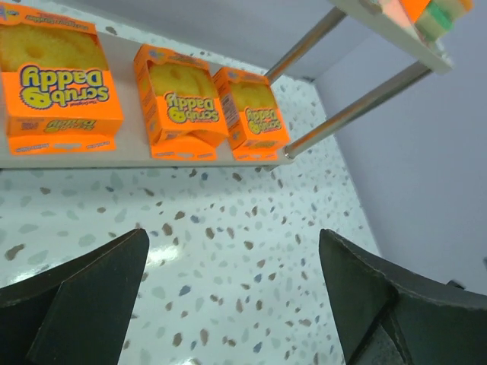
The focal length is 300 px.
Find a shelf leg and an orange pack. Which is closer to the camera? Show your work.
Shelf leg: at (416, 71), depth ≈ 38.3 cm
Orange pack: at (62, 104), depth ≈ 29.1 cm
Comparison: 29.1 < 38.3
Answer: orange pack
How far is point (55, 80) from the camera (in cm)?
29.4
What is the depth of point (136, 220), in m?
0.402
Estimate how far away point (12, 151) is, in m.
0.285
